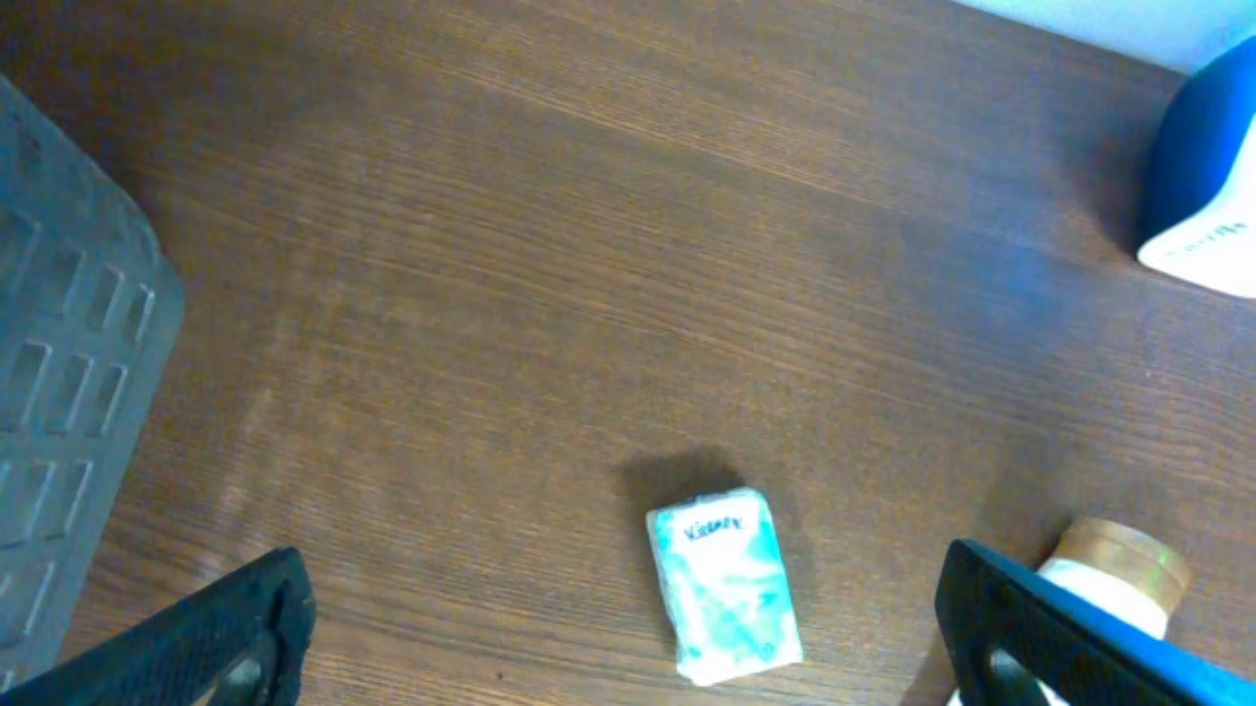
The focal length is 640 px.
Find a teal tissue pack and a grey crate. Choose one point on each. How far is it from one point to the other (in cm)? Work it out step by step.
Teal tissue pack: at (713, 532), depth: about 28.0 cm
Grey crate: at (89, 283), depth: about 21.3 cm
Difference across the image: about 24.2 cm
Depth difference = 28.0 - 21.3 = 6.7 cm
Straight-line distance = sqrt(difference across the image^2 + depth difference^2) = sqrt(24.2^2 + 6.7^2) = 25.1 cm
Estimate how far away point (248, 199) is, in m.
0.31
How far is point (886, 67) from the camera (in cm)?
37.5
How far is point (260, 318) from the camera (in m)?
0.30
